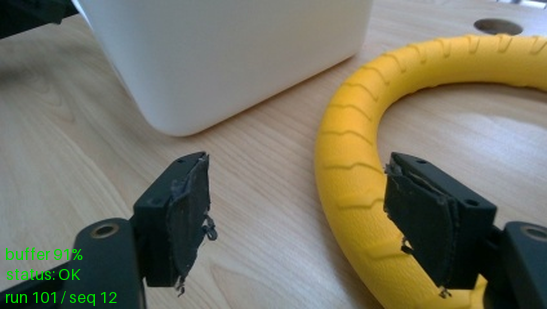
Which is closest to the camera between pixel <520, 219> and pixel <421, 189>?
Pixel <421, 189>.
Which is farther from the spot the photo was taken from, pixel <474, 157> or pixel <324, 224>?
Pixel <474, 157>.
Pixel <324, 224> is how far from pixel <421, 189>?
0.106 m.
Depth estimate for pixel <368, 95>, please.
0.199 m.
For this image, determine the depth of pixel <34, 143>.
0.251 m.
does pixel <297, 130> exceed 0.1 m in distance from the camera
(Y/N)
Y.
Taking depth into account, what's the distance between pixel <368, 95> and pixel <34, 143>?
0.289 m.
